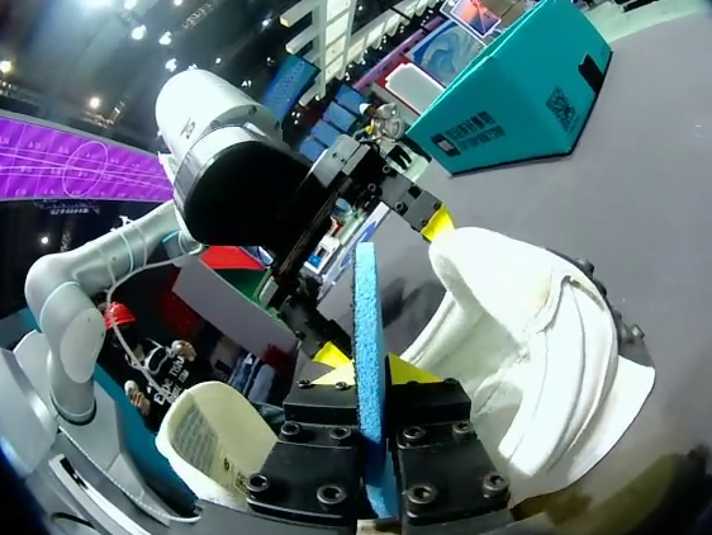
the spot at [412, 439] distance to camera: 2.5 inches
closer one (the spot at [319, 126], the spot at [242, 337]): The spot at [242, 337]
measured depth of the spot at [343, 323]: 22.2 inches
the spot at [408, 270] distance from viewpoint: 17.3 inches
